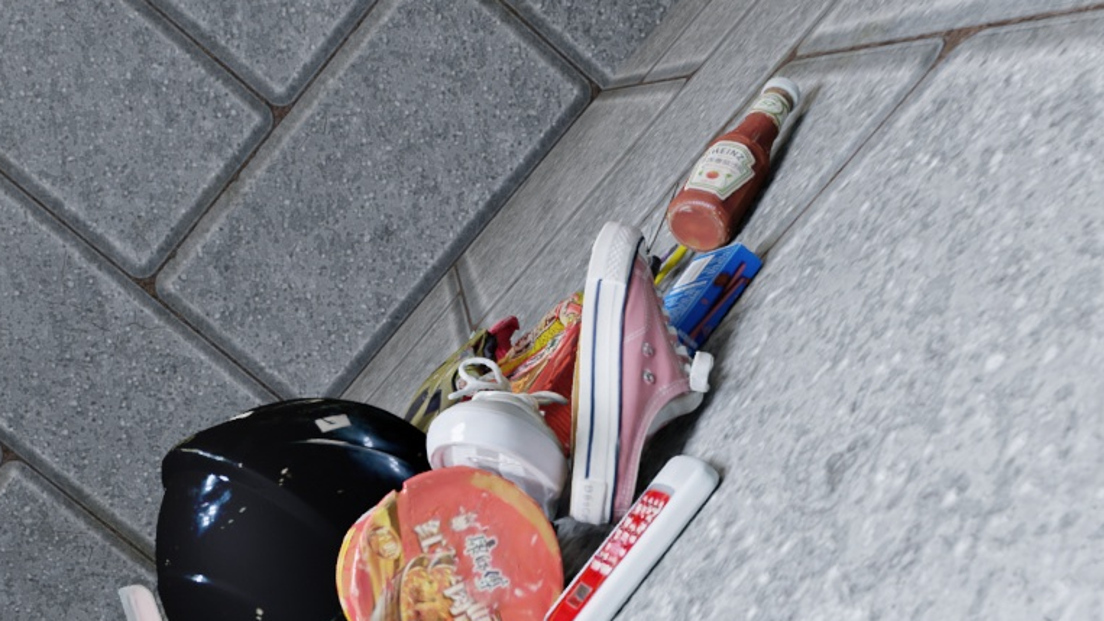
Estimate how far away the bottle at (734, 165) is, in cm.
116.5
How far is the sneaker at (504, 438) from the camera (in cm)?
90.7
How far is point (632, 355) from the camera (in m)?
0.857
